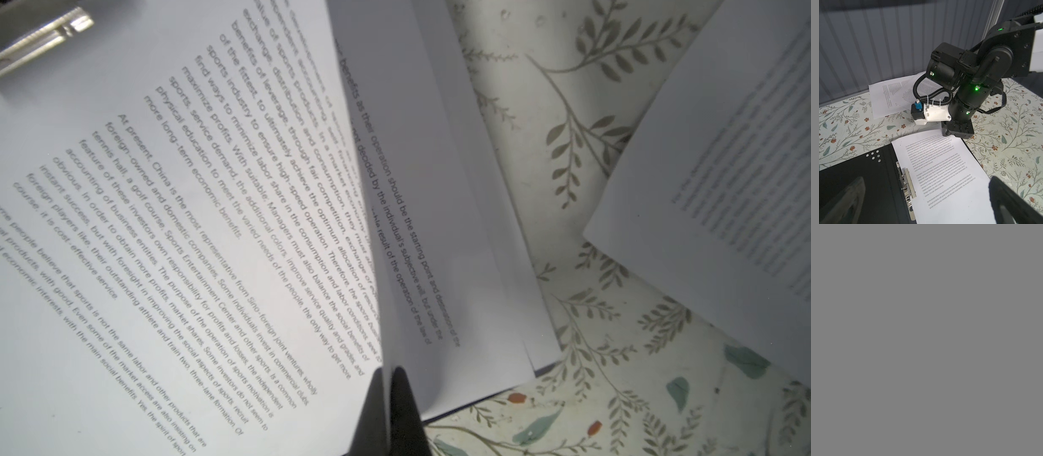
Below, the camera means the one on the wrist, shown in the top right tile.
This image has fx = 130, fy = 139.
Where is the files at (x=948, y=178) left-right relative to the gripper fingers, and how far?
right 0.065 metres
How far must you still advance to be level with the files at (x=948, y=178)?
0.171 metres
